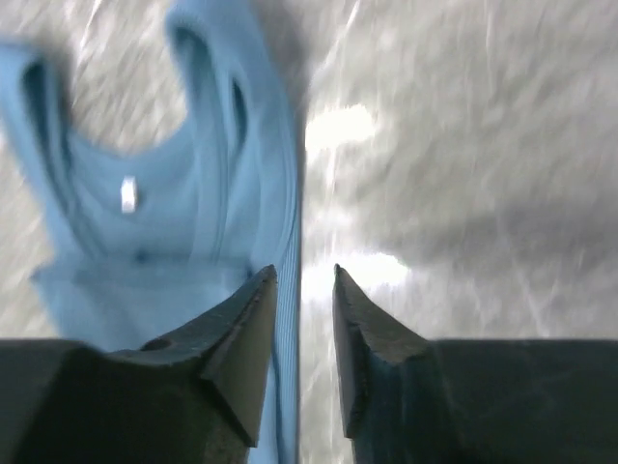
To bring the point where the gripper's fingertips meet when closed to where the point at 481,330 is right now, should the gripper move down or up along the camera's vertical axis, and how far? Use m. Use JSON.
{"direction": "down", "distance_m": 0.032}

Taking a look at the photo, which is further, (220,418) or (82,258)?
(82,258)

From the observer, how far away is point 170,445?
2.21 inches

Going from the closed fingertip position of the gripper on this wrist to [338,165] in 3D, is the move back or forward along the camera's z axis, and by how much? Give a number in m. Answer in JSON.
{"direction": "forward", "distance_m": 0.048}

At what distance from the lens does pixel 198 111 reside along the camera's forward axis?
0.684ft

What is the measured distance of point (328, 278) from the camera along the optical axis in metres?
0.215

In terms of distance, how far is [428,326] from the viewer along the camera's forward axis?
0.658ft

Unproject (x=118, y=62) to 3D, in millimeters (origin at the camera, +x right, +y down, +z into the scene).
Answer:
(-122, -103, 230)

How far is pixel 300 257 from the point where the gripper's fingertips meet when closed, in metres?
0.068

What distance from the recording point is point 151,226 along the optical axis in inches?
9.78

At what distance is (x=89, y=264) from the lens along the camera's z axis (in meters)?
0.269

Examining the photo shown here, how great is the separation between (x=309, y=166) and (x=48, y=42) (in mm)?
198

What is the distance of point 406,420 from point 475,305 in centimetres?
16.1

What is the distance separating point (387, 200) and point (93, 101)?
0.658ft

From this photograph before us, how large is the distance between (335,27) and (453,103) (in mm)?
67

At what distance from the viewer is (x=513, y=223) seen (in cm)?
17.5

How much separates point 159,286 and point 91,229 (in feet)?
0.231

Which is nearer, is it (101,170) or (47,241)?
(101,170)

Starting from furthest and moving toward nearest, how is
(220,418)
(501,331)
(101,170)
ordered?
1. (101,170)
2. (501,331)
3. (220,418)

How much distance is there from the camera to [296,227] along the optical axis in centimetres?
21.2

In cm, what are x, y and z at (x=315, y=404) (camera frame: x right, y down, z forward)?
(-0.1, 11.0, 23.9)

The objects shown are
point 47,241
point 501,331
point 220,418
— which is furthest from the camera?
point 47,241

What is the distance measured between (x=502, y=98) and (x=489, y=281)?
0.085 meters

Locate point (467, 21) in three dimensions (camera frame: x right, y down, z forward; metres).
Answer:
(0.065, -0.090, 0.162)

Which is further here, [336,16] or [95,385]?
[336,16]

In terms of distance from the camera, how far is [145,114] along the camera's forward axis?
0.762 feet

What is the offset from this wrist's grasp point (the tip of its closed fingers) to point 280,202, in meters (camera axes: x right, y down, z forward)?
(-0.015, -0.034, 0.061)
